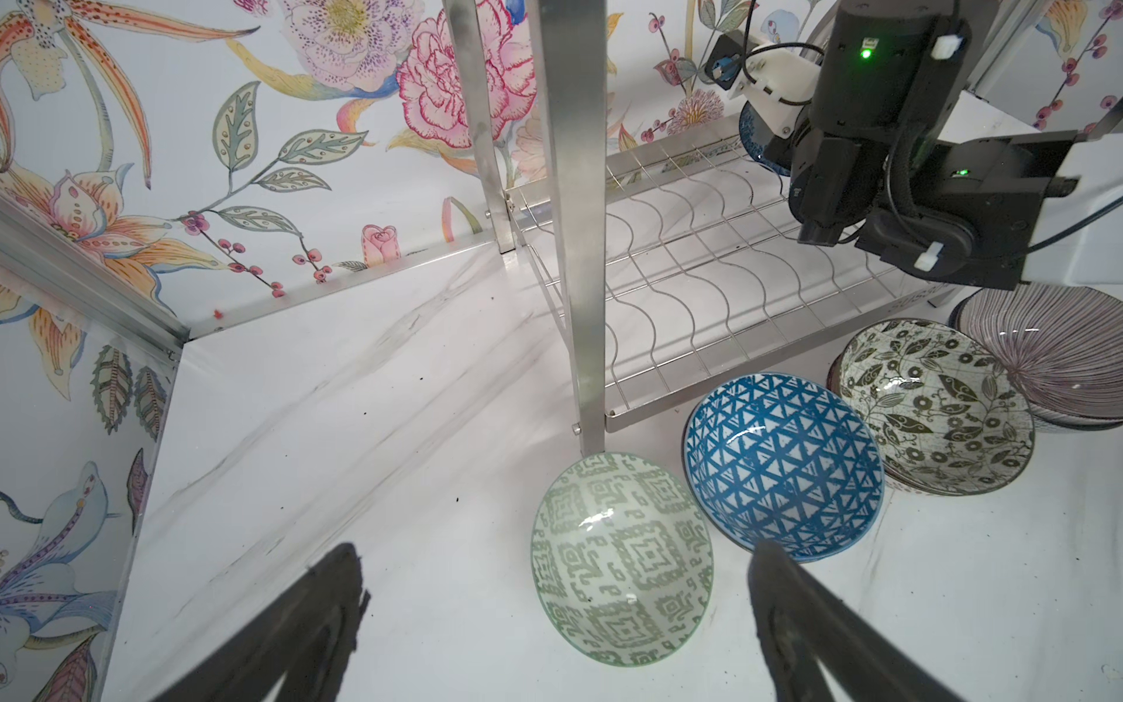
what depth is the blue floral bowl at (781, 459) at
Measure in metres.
0.306 metres
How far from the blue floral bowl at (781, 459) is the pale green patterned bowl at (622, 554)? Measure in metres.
0.141 metres
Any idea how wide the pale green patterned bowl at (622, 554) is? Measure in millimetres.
118 millimetres
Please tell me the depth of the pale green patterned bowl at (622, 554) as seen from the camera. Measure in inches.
11.9 inches
